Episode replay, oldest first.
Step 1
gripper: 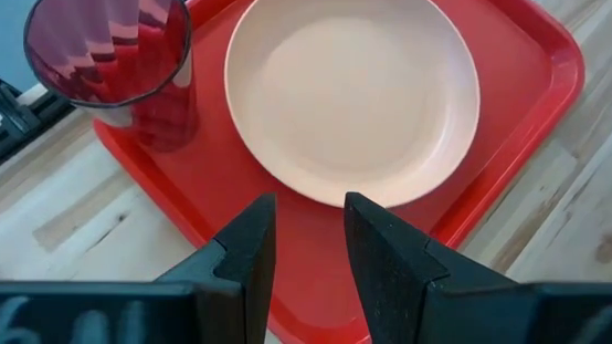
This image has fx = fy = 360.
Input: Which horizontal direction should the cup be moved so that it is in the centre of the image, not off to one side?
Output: right
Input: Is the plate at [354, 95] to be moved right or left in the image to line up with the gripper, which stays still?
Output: left
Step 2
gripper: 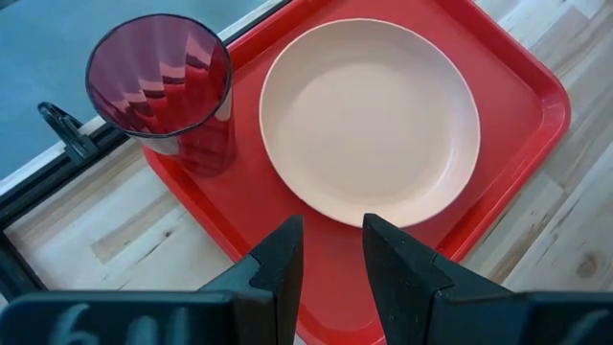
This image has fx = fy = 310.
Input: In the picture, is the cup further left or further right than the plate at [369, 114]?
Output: left
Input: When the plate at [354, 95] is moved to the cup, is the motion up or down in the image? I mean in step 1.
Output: up
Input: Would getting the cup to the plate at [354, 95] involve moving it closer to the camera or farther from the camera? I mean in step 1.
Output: farther
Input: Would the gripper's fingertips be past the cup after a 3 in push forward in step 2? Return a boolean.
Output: False
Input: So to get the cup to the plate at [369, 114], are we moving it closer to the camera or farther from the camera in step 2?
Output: farther
